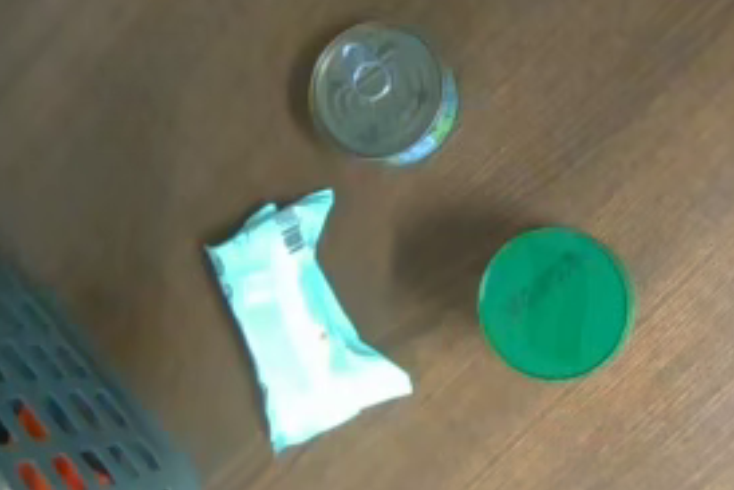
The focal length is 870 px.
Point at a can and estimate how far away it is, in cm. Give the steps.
Pixel: (384, 95)
Opposite edges: (312, 75), (457, 112)
Apparent span = √((457 − 312)² + (112 − 75)²) = 150 px
Actual span ≈ 8.1 cm
Depth = focal length × actual span / apparent span = 870 × 8.1 / 150 = 47.0 cm
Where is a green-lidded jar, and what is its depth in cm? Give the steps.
Pixel: (558, 282)
Opposite edges: (480, 303), (633, 303)
Apparent span = 633 − 480 = 153 px
Actual span ≈ 6.5 cm
Depth = focal length × actual span / apparent span = 870 × 6.5 / 153 = 37.0 cm
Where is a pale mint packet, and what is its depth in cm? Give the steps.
Pixel: (325, 376)
Opposite edges: (257, 211), (344, 421)
Apparent span = √((344 − 257)² + (421 − 211)²) = 227 px
Actual span ≈ 12.2 cm
Depth = focal length × actual span / apparent span = 870 × 12.2 / 227 = 46.8 cm
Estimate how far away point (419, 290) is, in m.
0.476
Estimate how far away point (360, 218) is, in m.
0.490
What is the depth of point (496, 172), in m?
0.473
